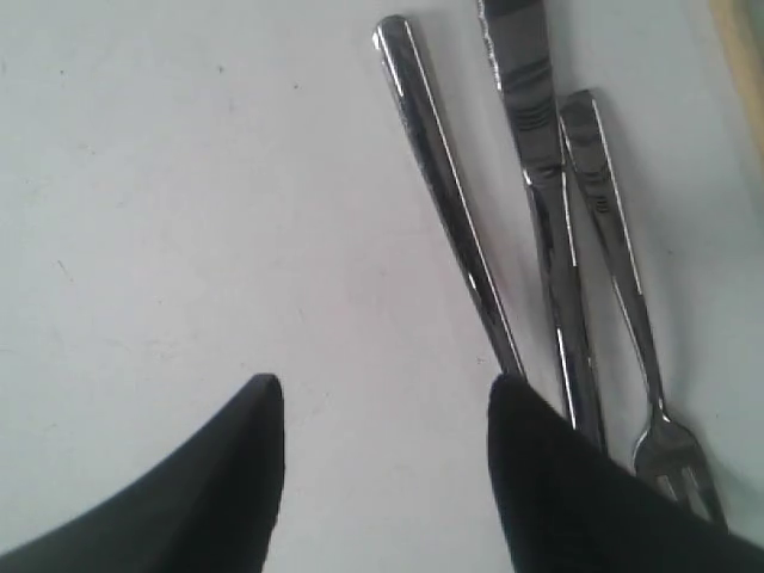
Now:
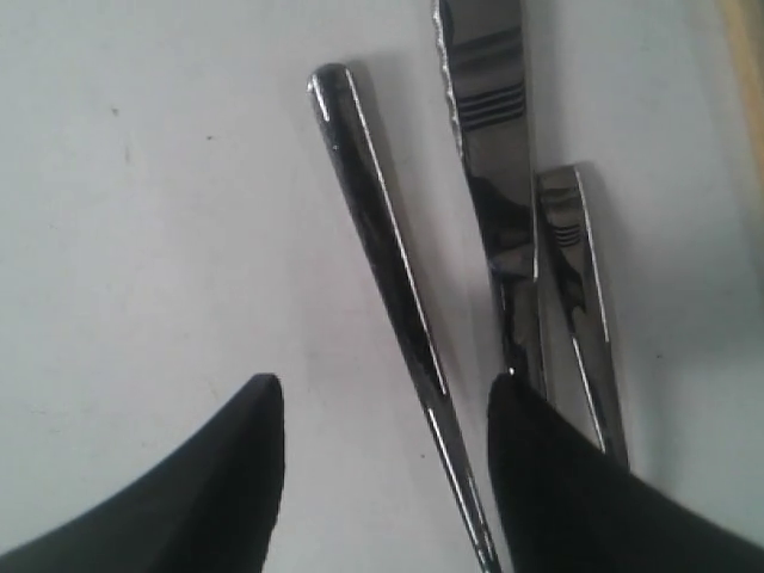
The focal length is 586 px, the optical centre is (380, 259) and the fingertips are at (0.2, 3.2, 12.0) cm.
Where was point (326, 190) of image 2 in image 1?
[390, 125]
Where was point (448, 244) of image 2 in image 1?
[490, 166]
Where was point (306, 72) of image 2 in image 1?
[372, 24]
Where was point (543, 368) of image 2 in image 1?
[575, 270]
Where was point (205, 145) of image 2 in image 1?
[290, 93]
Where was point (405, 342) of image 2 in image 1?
[459, 254]
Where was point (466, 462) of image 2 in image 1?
[516, 364]
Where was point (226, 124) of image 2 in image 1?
[306, 73]
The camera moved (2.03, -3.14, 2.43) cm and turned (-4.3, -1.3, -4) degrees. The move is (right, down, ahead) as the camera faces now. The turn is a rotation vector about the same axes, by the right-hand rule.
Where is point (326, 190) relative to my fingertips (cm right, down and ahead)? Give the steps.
Match in image 1: (390, 125)
Lens distortion: small
Without the rotation = (390, 125) rotated by (4.3, 1.3, 4) degrees = (415, 79)
Shift in y = 79 - 190 = -111 px
Pixels from centre = 79 - 259 = -180 px
Depth = (focal length * move down - pixels from centre * move ahead) / shift = (586 * (-3.14) - (-180) * 2.43) / (-111) = (-1840.04 - (-437.4)) / (-111) = -1402.64 / (-111) = 12.6 cm
Right of the camera = (x - centre x) * depth / focal length = (326 - 380) * 12.6 / 586 = -1.2 cm
Down from the camera = (y - centre y) * depth / focal length = (190 - 259) * 12.6 / 586 = -1.5 cm
Offset = (right, down, depth) - fingertips = (-1.2, -1.5, 12.6) - (0.2, 3.2, 12.0) = (-1.4, -4.7, 0.6) cm
Is that point where the fingertips would close? no
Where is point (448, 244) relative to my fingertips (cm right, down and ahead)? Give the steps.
Match in image 1: (490, 166)
Lens distortion: small
Without the rotation = (490, 166) rotated by (4.3, 1.3, 4) degrees = (513, 128)
Shift in y = 128 - 244 = -116 px
Pixels from centre = 128 - 259 = -131 px
Depth = (focal length * move down - pixels from centre * move ahead) / shift = (586 * (-3.14) - (-131) * 2.43) / (-116) = (-1840.04 - (-318.33)) / (-116) = -1521.71 / (-116) = 13.1 cm
Right of the camera = (x - centre x) * depth / focal length = (448 - 380) * 13.1 / 586 = 1.5 cm
Down from the camera = (y - centre y) * depth / focal length = (244 - 259) * 13.1 / 586 = -0.3 cm
Offset = (right, down, depth) - fingertips = (1.5, -0.3, 13.1) - (0.2, 3.2, 12.0) = (1.3, -3.5, 1.1) cm
Is that point where the fingertips would close? no
